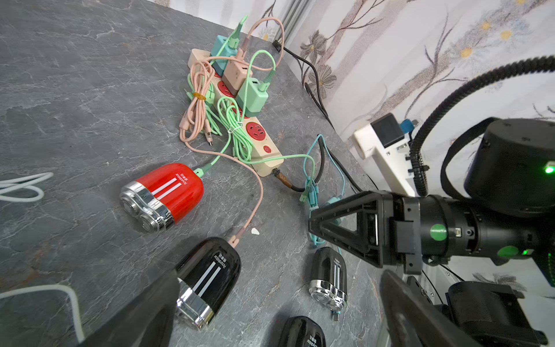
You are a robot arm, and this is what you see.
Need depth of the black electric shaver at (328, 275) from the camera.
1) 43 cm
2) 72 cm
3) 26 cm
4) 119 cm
3)
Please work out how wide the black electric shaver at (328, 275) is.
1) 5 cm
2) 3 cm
1)
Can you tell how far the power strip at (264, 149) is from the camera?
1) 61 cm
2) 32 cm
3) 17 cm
2)
